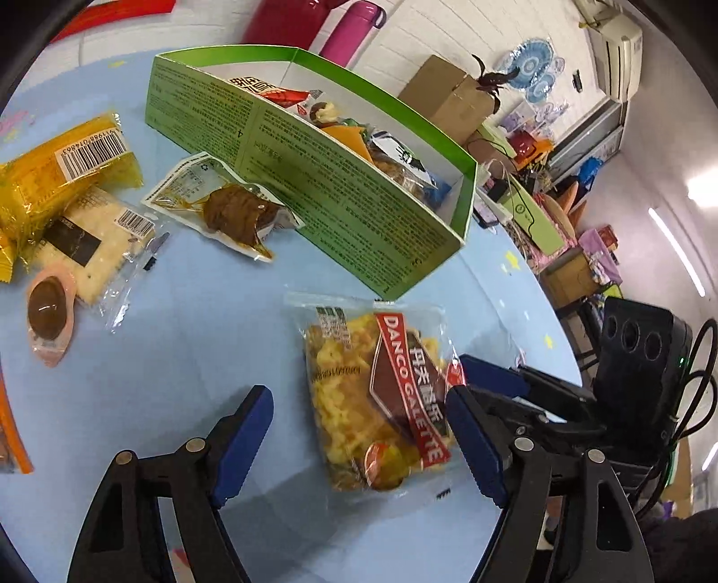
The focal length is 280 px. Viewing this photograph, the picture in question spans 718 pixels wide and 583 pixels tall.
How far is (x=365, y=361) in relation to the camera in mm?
128

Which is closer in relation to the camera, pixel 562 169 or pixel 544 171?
pixel 544 171

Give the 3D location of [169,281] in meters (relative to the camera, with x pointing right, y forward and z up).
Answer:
(-0.099, 0.118, 0.018)

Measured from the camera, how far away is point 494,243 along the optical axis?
348 millimetres

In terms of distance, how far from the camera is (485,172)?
0.66m

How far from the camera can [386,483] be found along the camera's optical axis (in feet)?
0.34

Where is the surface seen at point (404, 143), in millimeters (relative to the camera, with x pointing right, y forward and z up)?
(53, 283, 207)

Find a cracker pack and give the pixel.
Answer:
[90, 245]

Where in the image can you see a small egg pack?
(47, 312)

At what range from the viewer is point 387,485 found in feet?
0.34

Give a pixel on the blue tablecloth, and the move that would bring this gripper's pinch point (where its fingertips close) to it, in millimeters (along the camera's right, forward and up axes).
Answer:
(180, 359), offset (-83, -24, 15)

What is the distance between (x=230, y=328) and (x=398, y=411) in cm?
9.1

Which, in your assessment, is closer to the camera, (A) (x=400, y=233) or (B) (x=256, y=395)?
(B) (x=256, y=395)

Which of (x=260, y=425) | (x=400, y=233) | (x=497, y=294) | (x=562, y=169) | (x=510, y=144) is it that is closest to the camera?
(x=260, y=425)

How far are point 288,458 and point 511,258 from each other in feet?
1.26

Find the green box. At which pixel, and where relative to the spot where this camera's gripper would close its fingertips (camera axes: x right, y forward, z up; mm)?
[341,202], offset (-10, 18, 99)

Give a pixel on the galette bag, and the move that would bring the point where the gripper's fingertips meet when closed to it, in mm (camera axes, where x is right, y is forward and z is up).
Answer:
(377, 399), offset (8, -9, -3)

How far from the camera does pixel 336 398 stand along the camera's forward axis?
118 millimetres

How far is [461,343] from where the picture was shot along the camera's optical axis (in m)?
0.21

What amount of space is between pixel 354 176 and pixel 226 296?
0.09 metres

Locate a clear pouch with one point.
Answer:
(225,209)

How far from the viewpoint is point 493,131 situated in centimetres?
81.9

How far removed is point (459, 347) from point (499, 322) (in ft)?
0.28
